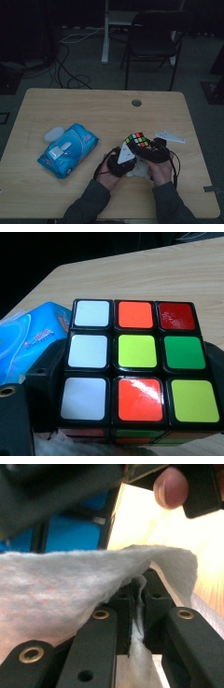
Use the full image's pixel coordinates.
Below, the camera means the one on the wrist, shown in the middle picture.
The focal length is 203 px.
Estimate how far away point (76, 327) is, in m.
0.091
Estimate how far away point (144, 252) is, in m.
0.460
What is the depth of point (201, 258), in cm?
34.8
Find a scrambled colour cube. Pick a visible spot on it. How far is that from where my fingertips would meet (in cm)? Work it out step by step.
Where the fingertips would meet: at (125, 359), depth ~ 11.2 cm
Scrambled colour cube: at (136, 365), depth ~ 8.1 cm
Forward = object depth - fingertip depth = 8.1 - 11.2 = -3.1 cm
Right of the fingertips ~ 0.2 cm
Down from the fingertips ~ 0.0 cm
Straight-line distance = sqrt(forward**2 + right**2 + down**2) = sqrt((-3.1)**2 + 0.2**2 + 0.0**2) = 3.1 cm
